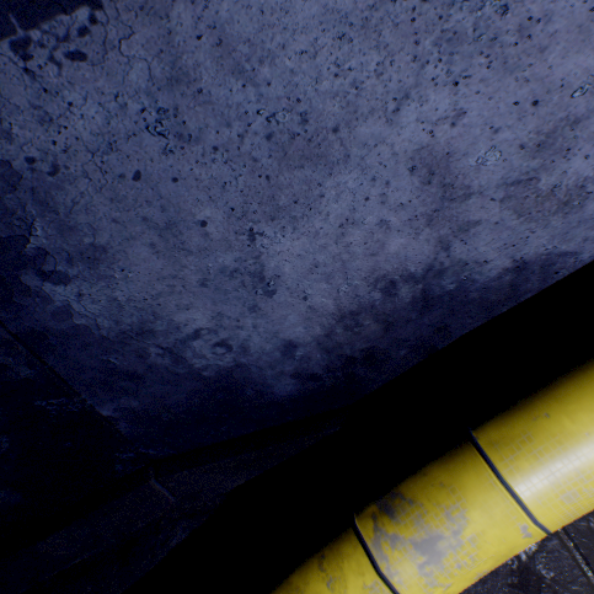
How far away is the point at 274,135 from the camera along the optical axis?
1.04 meters

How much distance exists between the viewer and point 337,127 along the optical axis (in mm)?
1039

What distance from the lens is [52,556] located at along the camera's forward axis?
1.81m

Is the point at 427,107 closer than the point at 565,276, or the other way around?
the point at 427,107

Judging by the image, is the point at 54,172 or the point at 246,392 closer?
the point at 54,172

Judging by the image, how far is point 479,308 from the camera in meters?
1.45

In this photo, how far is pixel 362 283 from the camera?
1353mm

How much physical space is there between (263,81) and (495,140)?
65cm

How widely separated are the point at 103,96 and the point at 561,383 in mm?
1431

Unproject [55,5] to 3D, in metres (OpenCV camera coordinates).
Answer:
(-0.49, -0.60, 0.86)

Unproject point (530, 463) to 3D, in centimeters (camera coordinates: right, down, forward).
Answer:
(66, 47, 107)

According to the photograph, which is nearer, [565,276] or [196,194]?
[196,194]

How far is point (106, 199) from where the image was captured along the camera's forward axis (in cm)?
112

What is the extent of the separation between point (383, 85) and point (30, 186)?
3.11 ft

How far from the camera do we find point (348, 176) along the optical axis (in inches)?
44.2

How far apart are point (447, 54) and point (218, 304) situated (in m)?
0.98

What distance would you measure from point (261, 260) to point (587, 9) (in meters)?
1.04

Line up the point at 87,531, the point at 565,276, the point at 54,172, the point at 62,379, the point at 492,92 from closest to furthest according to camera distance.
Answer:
the point at 492,92, the point at 54,172, the point at 565,276, the point at 62,379, the point at 87,531

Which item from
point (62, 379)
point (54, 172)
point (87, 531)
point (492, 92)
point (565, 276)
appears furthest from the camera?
point (87, 531)

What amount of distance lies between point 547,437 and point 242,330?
40.0 inches

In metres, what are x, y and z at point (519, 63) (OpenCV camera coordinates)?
(0.56, -0.58, 0.95)

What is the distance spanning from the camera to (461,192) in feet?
3.84

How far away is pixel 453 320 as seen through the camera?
58.7 inches
